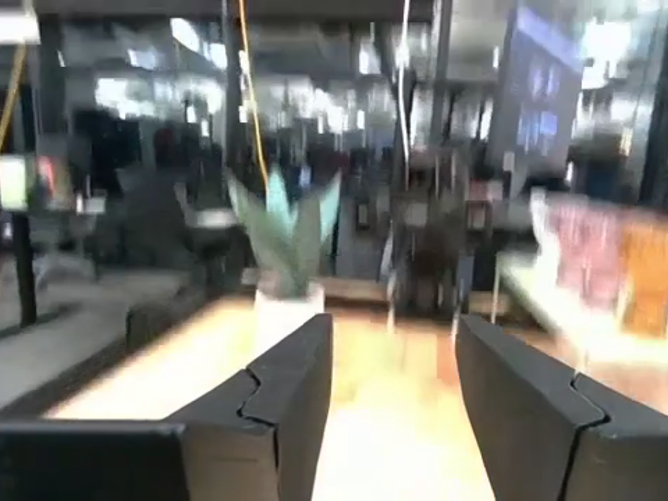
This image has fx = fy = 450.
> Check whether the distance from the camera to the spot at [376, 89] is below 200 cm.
no
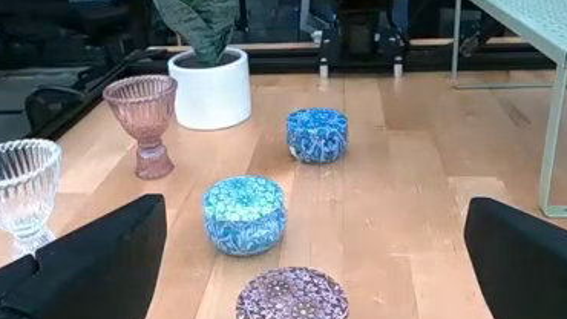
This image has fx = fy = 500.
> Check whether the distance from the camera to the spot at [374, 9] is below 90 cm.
yes
